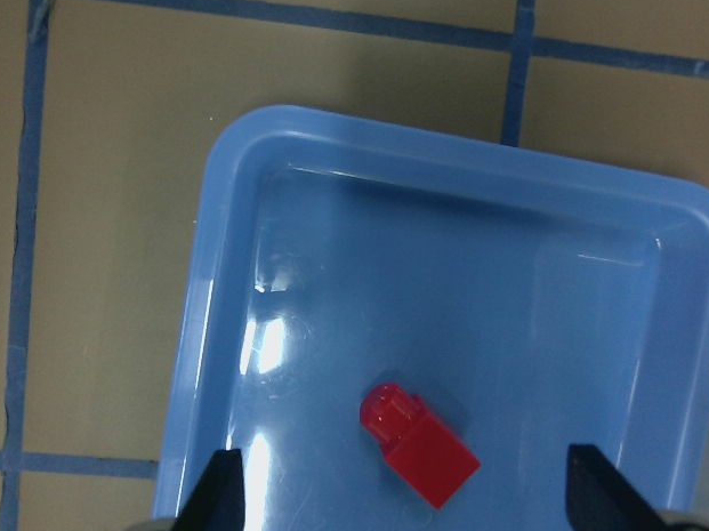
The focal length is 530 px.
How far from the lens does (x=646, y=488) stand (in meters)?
0.272

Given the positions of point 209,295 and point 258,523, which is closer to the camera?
point 209,295

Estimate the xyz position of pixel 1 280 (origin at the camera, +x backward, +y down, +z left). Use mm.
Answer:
(-260, 7, 172)

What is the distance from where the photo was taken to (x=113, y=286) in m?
0.264

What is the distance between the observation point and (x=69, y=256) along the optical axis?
10.28 inches

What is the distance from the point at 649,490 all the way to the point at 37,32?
1.244 feet

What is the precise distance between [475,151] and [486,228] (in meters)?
0.048

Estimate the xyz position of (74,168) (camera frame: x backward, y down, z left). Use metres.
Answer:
(-0.259, -0.047, 0.136)

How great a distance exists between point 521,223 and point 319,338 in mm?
121

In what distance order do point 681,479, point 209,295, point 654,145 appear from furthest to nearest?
point 654,145 → point 681,479 → point 209,295

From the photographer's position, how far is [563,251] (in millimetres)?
279

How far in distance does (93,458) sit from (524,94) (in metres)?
0.289

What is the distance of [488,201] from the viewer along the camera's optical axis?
0.269 meters

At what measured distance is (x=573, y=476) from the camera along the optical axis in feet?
0.458

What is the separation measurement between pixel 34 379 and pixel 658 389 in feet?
1.042

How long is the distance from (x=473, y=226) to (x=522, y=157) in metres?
0.045

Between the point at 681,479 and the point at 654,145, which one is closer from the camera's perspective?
the point at 681,479

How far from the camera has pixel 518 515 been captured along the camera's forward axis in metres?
0.287

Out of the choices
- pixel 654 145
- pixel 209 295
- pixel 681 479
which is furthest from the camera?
pixel 654 145

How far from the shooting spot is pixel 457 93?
27.1cm

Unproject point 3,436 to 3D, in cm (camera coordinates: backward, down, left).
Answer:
(-26.5, 8.6, 17.5)

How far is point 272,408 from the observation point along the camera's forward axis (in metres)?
0.273

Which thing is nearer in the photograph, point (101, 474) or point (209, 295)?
point (209, 295)
